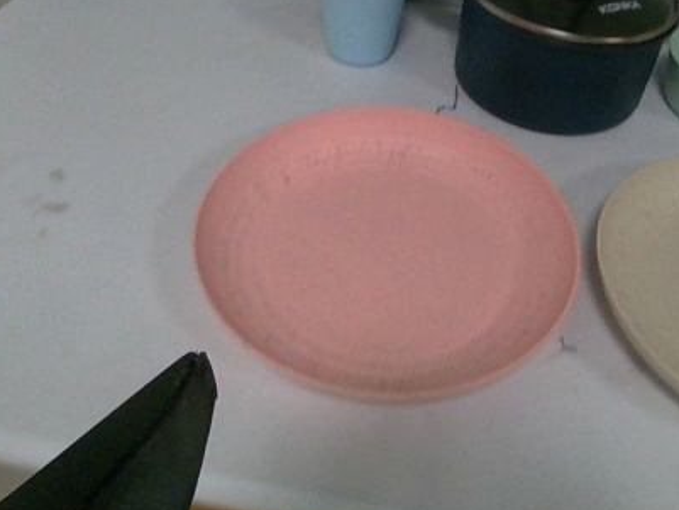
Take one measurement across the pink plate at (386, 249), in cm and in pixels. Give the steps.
Real size ≈ 21.9 cm
Opposite edges: (197, 254), (578, 254)
Size in pixels = 578 - 197 = 381 px
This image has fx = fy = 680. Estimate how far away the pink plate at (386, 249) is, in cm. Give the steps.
Distance from the camera = focal length × real size / size in pixels = 680 × 21.9 / 381 = 39.1 cm
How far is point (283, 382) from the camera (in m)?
0.35
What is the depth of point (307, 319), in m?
0.38
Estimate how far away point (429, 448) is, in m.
0.34
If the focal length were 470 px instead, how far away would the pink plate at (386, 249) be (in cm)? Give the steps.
Distance from the camera = focal length × real size / size in pixels = 470 × 21.9 / 381 = 27.0 cm
